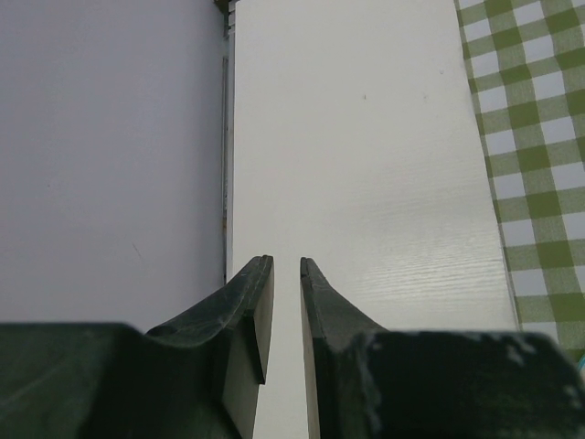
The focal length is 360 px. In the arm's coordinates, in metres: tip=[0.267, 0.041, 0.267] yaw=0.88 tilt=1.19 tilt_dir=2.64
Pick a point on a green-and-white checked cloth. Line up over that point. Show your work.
Green-and-white checked cloth: pixel (523, 45)
Where the gripper would land: (396, 297)
Offset right in the image ≈ 0.149 m
Offset up in the image ≈ 0.261 m
Image right, in the arm's axes = (cos(yaw), sin(yaw)) = (cos(0.88), sin(0.88)) = (0.637, 0.771)
Image up, in the arm's axes = (-sin(yaw), cos(yaw)) = (-0.771, 0.637)
Move = offset right × image right + offset up × image up = 0.149 × (0.637, 0.771) + 0.261 × (-0.771, 0.637) = (-0.106, 0.281) m
Goal = tip + move = (0.267, 0.041) + (-0.106, 0.281) = (0.161, 0.322) m
Length of the move = √((-0.106)² + 0.281²) = 0.300 m
Lined up before moving (within 0.02 m)? 0.300 ≥ 0.02, so no
